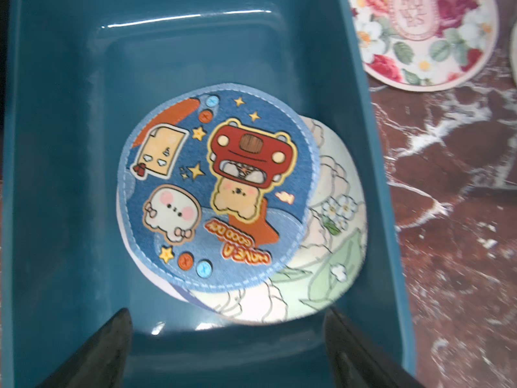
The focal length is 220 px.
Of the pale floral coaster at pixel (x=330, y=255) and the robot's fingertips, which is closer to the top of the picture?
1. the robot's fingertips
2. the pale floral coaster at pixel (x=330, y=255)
2
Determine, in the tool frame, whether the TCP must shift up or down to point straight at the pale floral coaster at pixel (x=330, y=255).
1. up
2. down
2
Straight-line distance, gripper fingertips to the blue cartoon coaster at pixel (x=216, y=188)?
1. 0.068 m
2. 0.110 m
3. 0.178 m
2
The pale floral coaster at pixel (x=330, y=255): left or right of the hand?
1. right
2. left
1
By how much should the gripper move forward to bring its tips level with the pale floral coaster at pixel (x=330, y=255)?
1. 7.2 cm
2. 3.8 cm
1
